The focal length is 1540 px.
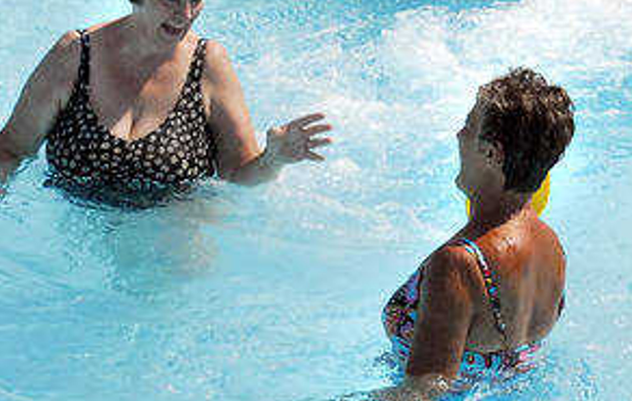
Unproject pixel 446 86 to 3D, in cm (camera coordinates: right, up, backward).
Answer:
(67, 58, -785)

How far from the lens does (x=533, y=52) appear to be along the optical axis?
27.4ft

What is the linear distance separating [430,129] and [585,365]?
8.33 ft

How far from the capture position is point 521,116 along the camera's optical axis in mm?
3440

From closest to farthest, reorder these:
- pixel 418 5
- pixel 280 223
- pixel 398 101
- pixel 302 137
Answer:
pixel 302 137
pixel 280 223
pixel 398 101
pixel 418 5

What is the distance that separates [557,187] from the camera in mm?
6829

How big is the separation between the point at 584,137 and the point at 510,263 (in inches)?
154

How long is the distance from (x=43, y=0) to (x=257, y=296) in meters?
4.08

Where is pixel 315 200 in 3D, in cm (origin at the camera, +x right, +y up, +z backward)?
(0, 0, -648)

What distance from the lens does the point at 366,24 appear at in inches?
346

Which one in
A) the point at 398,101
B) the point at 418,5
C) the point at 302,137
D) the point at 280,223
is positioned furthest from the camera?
the point at 418,5

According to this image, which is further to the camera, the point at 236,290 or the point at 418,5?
the point at 418,5

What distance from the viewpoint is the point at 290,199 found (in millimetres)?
6416

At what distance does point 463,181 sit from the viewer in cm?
361

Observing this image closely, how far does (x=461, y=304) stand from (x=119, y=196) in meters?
2.03

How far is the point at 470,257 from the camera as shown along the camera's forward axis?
3530 mm

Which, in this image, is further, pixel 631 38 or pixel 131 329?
pixel 631 38

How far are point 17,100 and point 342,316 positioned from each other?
212 centimetres

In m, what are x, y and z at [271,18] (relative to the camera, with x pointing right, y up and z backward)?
(-0.26, 1.06, -8.89)

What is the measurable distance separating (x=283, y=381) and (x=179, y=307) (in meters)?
0.55

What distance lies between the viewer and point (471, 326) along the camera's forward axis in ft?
12.0

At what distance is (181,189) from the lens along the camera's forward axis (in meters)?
5.29

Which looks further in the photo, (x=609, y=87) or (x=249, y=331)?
(x=609, y=87)
